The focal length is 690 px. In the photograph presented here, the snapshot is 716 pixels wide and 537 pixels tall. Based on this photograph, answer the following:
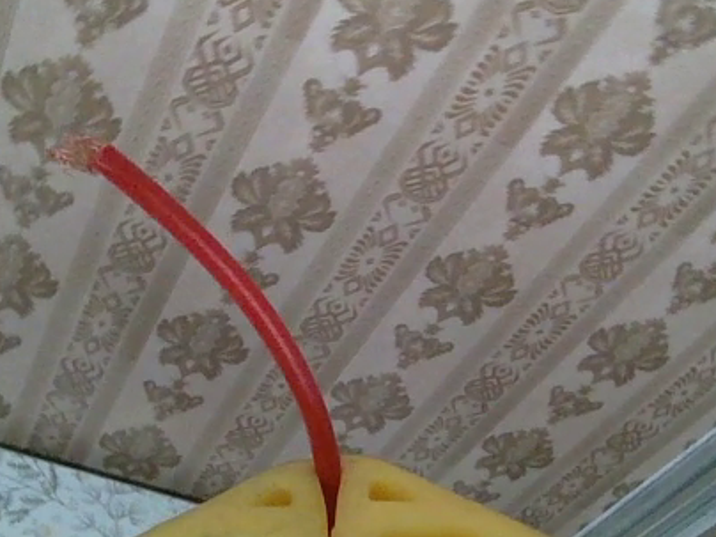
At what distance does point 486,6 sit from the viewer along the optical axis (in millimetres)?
359

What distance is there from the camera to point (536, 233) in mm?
453

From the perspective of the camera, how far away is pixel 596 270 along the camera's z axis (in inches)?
18.70

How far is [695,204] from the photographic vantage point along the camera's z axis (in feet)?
1.460

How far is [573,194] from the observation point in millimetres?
436

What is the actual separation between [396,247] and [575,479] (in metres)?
0.305

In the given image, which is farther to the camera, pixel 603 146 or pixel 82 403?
pixel 82 403

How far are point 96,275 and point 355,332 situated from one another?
0.183 m

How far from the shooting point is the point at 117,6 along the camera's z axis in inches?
13.64

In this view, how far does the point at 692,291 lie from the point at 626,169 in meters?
0.121

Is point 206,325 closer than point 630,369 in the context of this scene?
Yes

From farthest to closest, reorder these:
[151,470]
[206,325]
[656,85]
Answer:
[151,470] → [206,325] → [656,85]

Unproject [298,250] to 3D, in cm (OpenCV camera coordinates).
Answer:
(-3.9, -1.2, 45.2)

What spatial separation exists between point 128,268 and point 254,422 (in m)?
0.174

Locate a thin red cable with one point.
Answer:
[224,277]

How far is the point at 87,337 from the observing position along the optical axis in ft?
1.602

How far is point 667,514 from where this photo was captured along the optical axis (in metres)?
0.613

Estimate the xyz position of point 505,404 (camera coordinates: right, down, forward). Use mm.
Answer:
(115, 106, 555)
